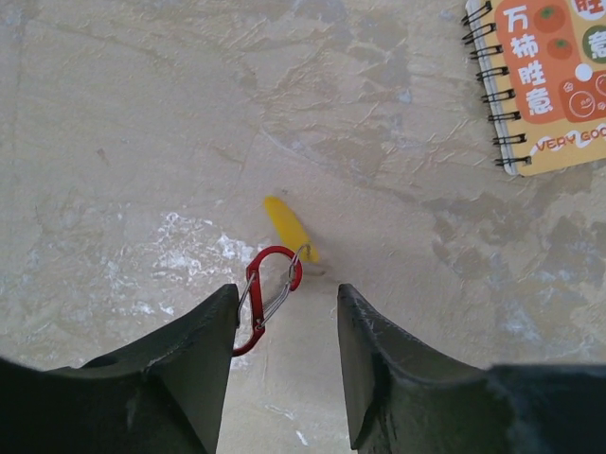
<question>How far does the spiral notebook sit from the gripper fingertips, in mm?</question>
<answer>That's about 185 millimetres.</answer>
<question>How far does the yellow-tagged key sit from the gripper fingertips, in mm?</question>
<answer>That's about 62 millimetres.</answer>
